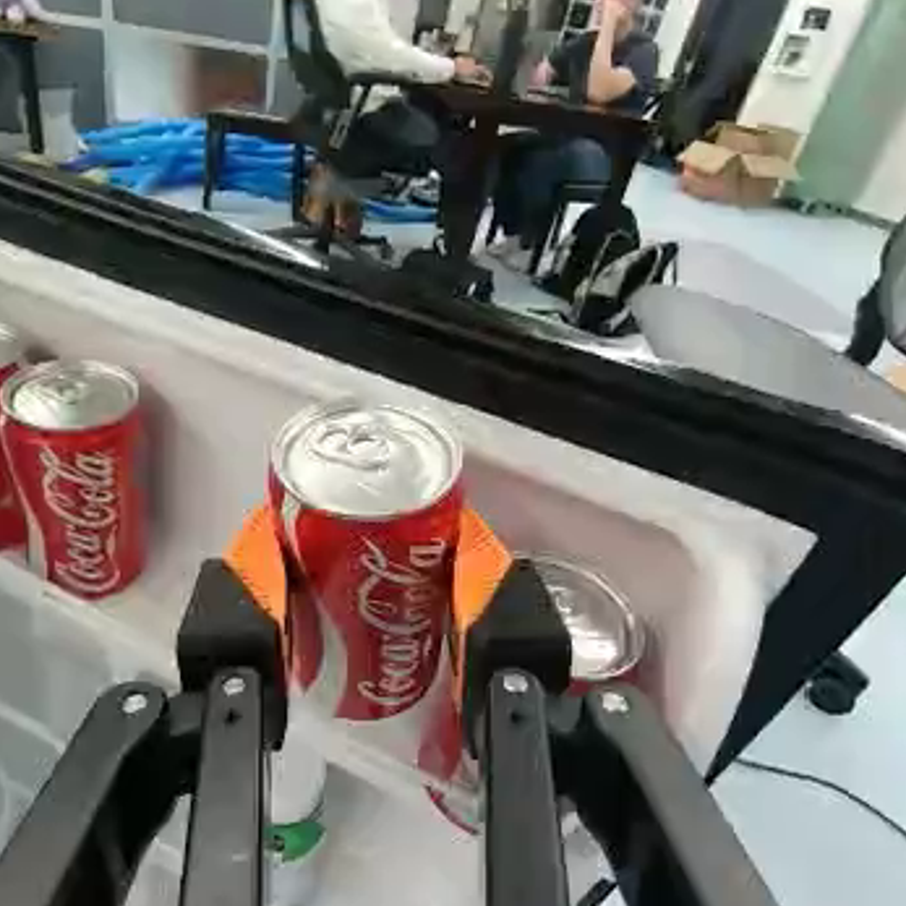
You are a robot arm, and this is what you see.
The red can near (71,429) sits 24.2 centimeters from the camera.
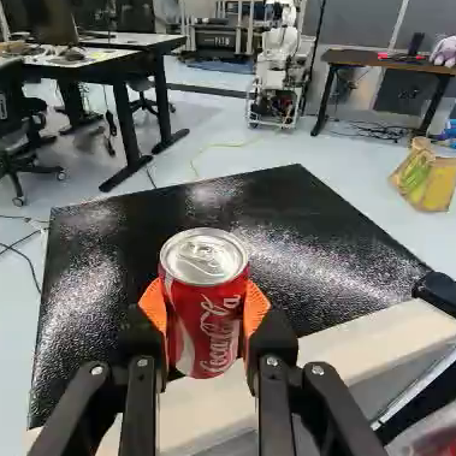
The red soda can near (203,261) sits 17.2 centimeters from the camera.
